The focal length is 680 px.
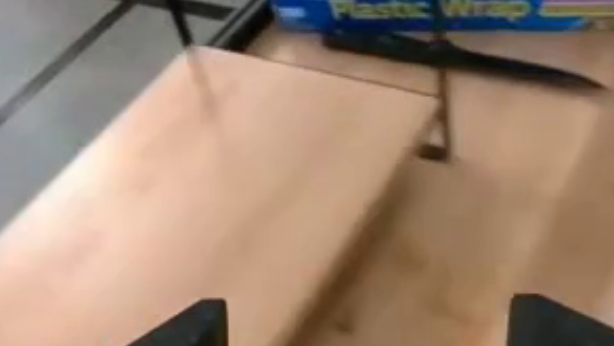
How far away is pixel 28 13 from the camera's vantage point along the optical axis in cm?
248.8

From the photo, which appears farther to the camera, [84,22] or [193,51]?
[84,22]

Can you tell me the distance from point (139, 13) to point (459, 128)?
204.1 cm

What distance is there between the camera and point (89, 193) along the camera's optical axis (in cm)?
40.7

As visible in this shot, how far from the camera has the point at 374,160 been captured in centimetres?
37.6

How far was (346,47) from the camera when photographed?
0.531 meters

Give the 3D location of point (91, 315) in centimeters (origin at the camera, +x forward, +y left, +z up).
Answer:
(34.2, 11.0, -7.3)

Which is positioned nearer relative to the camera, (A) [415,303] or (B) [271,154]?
(A) [415,303]

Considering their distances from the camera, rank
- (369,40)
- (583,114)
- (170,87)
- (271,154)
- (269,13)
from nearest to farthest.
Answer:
(271,154)
(583,114)
(170,87)
(369,40)
(269,13)

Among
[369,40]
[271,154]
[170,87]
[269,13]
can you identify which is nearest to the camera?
[271,154]

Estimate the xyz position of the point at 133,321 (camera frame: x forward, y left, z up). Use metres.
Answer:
(0.334, 0.087, -0.074)

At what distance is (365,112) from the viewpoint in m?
0.405

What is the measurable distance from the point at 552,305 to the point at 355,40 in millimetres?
446

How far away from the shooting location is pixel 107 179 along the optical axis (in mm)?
413

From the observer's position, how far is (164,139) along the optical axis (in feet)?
1.404

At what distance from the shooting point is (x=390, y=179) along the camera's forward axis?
1.210ft

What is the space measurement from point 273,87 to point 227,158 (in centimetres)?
6.5

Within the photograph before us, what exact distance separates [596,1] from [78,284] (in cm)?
37.9

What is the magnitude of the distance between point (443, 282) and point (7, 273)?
24.2cm

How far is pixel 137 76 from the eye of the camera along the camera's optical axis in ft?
6.680

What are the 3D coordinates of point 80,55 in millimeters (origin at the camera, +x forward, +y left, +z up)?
(2200, 729, 376)

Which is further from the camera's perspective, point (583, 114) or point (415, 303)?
point (583, 114)

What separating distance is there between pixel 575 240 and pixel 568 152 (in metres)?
0.067
